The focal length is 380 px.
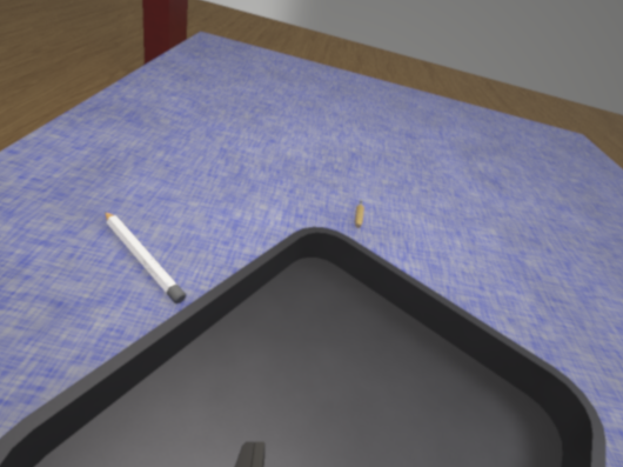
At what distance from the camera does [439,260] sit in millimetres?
337

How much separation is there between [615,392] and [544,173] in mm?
365

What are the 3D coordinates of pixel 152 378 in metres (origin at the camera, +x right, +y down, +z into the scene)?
(-0.082, 0.075, 0.200)

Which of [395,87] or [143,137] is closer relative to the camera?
[143,137]

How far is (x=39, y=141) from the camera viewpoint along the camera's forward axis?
0.333m

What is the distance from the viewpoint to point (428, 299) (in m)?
0.260

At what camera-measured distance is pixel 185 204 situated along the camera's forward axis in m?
0.315

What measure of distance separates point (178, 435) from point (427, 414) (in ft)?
0.440

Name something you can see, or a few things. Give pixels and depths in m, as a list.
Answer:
- pencil (146, 260): 0.251 m
- plug (359, 214): 0.349 m
- tray (316, 395): 0.214 m

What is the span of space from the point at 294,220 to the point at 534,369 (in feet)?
0.659

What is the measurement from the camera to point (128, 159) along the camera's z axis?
0.344 metres

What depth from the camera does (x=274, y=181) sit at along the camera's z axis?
0.372m

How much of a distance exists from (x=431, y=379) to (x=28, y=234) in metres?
0.278

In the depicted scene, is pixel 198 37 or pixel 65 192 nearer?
pixel 65 192

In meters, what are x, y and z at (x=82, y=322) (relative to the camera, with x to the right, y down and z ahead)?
(-0.129, 0.050, 0.217)

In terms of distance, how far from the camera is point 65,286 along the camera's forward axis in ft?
0.759

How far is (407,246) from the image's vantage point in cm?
34.2

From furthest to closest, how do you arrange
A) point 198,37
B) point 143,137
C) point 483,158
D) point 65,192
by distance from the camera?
point 198,37
point 483,158
point 143,137
point 65,192
